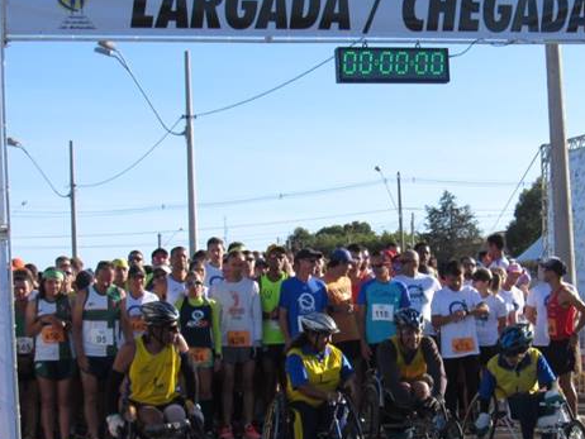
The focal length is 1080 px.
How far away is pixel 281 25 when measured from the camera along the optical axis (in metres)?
10.3

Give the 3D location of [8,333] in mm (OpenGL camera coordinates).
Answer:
(-2307, -934, -8987)

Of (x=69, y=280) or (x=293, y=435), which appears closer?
(x=293, y=435)

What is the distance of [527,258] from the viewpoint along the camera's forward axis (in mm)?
32243

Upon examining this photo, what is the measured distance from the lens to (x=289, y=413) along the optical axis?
10003mm

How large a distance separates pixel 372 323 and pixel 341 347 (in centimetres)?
93

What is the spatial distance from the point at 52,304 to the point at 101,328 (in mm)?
689

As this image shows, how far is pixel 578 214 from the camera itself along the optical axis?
23.7m

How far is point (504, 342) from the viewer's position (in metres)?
9.58

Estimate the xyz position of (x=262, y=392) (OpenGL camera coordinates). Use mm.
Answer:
(-375, -2179, -13577)

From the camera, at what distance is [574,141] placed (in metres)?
24.5

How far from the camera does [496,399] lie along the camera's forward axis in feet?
31.5

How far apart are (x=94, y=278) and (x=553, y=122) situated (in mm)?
6935

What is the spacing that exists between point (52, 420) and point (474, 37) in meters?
6.64

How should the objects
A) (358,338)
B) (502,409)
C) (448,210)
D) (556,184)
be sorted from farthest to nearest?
(448,210)
(556,184)
(358,338)
(502,409)

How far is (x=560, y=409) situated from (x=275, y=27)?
14.4 feet

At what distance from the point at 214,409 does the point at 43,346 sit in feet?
7.55

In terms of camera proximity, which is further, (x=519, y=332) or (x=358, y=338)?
(x=358, y=338)

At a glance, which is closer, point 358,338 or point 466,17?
point 466,17

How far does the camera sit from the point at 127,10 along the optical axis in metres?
9.96

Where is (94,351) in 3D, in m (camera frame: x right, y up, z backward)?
(-2.27, -1.52, -12.59)

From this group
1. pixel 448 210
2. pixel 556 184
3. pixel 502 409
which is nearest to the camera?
pixel 502 409

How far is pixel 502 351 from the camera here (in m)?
9.62
